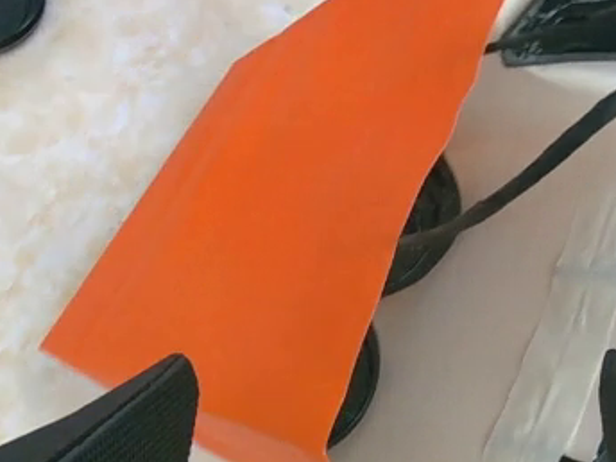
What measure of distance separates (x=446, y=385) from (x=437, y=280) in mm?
63

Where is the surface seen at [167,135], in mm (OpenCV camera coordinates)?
(-91, -63, 531)

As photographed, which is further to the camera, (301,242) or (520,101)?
(520,101)

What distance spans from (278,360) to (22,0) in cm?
39.2

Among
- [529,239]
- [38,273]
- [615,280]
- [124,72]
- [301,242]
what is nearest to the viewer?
[301,242]

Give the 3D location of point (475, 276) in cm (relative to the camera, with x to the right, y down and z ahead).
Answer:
(7.9, 2.2, 35.9)

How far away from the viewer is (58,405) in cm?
47.5

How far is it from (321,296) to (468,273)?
0.480ft

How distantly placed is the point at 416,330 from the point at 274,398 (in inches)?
6.44

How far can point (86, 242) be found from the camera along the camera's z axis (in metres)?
0.505

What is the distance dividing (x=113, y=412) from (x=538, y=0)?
0.810 feet

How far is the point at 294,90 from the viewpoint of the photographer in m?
0.348

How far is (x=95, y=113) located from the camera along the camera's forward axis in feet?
1.740

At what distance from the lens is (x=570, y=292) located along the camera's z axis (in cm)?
30.5

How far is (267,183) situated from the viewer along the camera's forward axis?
1.031ft

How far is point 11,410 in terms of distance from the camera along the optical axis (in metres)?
0.472

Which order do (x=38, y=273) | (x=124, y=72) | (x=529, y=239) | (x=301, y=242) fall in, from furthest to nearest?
1. (x=124, y=72)
2. (x=38, y=273)
3. (x=529, y=239)
4. (x=301, y=242)

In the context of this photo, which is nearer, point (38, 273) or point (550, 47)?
point (550, 47)

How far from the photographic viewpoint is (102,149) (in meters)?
0.523

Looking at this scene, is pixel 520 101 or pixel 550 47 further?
pixel 520 101

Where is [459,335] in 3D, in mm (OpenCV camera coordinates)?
(69, 48, 347)

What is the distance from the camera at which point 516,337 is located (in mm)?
316

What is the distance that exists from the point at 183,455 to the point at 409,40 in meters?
0.191
